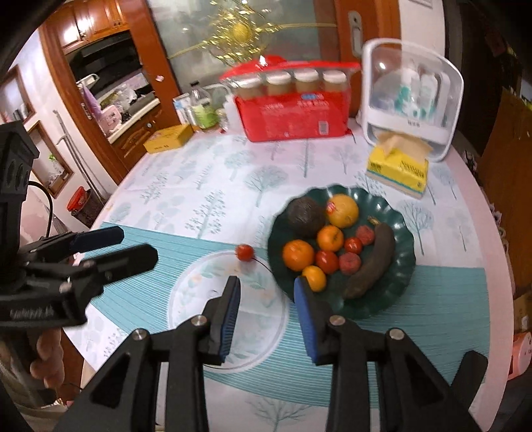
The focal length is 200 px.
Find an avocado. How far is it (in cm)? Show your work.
Pixel: (305, 213)
Edge pixels: (288, 204), (320, 229)
Size in the image = sqrt((320 - 288)^2 + (229 - 204)^2) = 41 px
Actual size: about 6.2 cm
Depth = focal length * actual size / size in the image = 200 * 6.2 / 41 = 30.2 cm
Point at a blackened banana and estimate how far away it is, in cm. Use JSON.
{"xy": [374, 263], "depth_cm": 24.7}
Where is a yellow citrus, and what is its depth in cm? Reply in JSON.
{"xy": [344, 210], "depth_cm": 29.2}
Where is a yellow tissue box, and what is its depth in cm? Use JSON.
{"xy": [397, 168], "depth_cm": 32.0}
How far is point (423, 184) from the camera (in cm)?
29.4
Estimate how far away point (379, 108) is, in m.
0.349
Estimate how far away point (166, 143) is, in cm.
59.9
